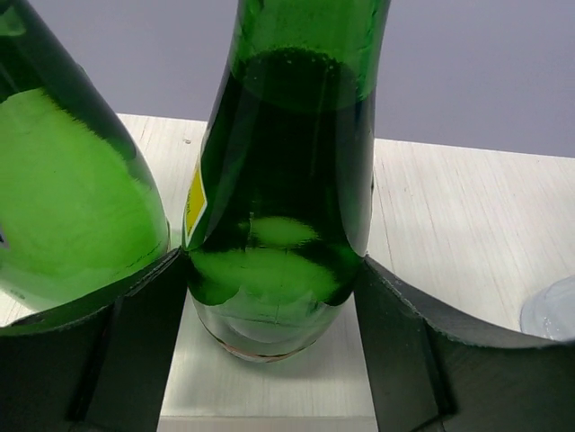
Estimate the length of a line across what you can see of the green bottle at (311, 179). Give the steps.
True size ≈ 5.3 cm
Opposite edges: (199, 169), (373, 185)
Apparent size = √((373 - 199)² + (185 - 169)²) = 175 px
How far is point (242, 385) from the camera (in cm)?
17.1
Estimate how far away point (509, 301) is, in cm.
21.7
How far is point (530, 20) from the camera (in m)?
0.334
